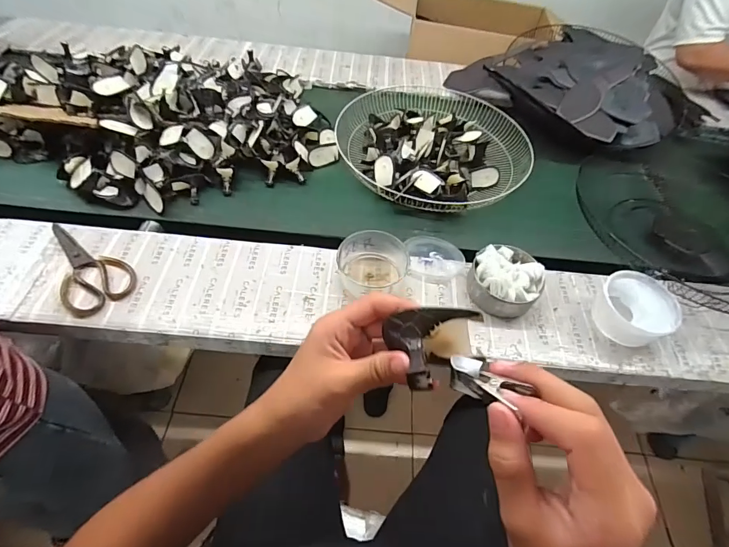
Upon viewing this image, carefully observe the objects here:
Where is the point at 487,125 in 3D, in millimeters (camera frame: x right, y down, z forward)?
(307, -369, 982)

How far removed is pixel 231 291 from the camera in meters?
0.669

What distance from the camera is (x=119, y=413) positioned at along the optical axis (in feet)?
4.197

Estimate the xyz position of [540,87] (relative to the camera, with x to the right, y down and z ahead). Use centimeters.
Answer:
(45.4, -47.8, 100.9)

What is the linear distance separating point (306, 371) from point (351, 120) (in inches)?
32.06

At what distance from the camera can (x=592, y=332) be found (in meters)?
0.667

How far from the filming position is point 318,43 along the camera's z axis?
6.695 ft

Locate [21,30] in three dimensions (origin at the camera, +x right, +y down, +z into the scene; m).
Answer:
(-1.010, -0.718, 1.182)

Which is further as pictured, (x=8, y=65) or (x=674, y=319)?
(x=8, y=65)

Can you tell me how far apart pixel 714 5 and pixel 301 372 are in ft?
5.231

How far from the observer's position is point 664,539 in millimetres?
1277

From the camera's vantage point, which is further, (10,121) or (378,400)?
(378,400)

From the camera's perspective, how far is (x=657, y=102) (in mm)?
965

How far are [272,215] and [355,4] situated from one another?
1.604m

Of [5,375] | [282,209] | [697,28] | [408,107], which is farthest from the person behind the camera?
[697,28]

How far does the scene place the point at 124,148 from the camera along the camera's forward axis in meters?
0.784

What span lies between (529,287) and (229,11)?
6.974 feet

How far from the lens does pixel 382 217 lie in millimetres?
847

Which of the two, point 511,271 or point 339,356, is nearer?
point 339,356

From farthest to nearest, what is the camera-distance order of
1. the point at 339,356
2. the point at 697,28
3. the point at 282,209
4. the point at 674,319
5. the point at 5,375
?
1. the point at 697,28
2. the point at 282,209
3. the point at 674,319
4. the point at 5,375
5. the point at 339,356

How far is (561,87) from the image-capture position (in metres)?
0.977

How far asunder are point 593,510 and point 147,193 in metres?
0.843

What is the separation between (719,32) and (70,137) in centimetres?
171.9
